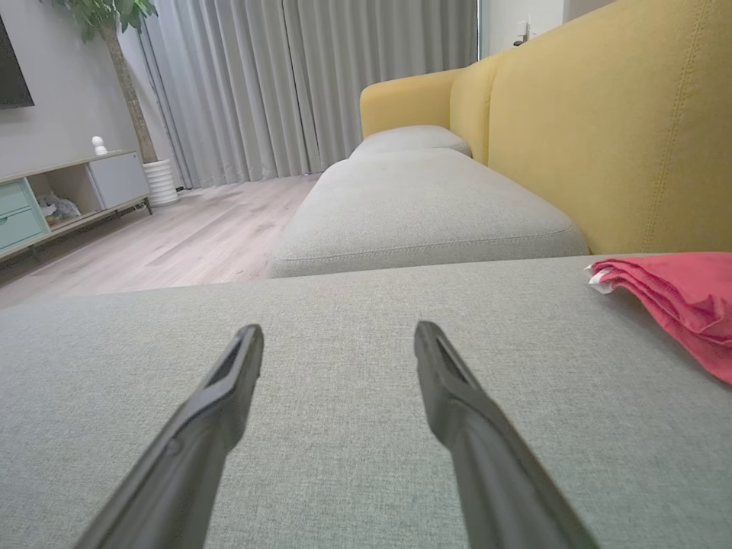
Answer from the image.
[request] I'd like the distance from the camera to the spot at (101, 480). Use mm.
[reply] 201 mm
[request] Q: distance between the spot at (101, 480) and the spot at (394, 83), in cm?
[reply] 297.3 cm
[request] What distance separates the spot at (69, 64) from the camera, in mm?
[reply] 2609 mm
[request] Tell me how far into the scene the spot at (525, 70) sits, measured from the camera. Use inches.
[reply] 42.3 in
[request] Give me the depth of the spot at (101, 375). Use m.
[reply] 0.294 m
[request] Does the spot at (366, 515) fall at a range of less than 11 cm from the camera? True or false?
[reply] False
